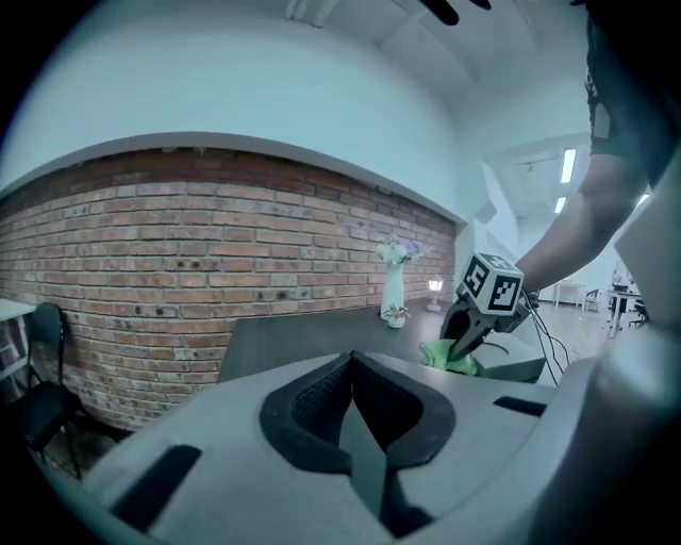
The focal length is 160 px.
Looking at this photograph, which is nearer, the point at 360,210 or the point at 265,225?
the point at 265,225

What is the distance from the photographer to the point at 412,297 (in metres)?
1.046

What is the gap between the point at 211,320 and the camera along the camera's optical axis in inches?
19.80

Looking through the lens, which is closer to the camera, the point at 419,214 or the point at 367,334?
the point at 367,334

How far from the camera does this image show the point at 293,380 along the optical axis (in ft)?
0.235

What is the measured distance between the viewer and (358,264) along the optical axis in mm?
818

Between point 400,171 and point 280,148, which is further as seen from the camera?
point 400,171

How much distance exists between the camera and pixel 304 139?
0.513m

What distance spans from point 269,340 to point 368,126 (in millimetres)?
1042

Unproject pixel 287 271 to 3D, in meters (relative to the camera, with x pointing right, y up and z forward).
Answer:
(-0.238, 0.006, 0.648)

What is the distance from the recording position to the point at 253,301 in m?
0.585

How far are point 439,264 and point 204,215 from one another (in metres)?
1.512

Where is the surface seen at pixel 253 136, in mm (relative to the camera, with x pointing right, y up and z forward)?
(-323, 485, 423)

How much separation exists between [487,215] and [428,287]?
1.026 meters

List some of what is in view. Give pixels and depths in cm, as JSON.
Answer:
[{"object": "cloth", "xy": [443, 360], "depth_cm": 23.2}]

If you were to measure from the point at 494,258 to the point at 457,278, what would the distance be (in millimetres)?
1407

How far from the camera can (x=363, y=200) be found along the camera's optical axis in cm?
81.7

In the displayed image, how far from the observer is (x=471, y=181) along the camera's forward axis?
114.2cm
